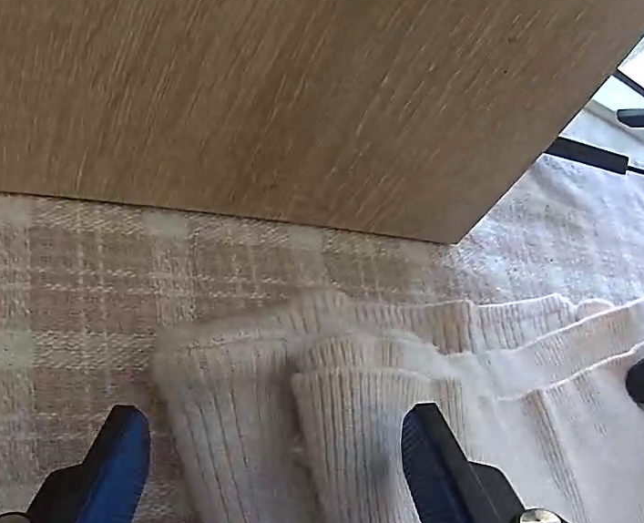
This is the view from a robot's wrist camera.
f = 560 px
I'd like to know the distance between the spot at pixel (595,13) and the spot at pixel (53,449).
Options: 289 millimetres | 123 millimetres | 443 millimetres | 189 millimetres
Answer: 189 millimetres
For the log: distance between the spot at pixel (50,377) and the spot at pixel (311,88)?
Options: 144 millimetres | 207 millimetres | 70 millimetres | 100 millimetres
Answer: 100 millimetres
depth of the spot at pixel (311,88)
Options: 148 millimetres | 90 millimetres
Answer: 148 millimetres
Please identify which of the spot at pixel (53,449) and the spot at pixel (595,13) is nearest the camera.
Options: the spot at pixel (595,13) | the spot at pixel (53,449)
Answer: the spot at pixel (53,449)
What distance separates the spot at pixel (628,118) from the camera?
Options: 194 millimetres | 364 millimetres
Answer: 364 millimetres
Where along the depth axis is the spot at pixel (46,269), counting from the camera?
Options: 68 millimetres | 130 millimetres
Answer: 130 millimetres
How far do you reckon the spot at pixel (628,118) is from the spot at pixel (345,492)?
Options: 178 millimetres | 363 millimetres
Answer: 363 millimetres
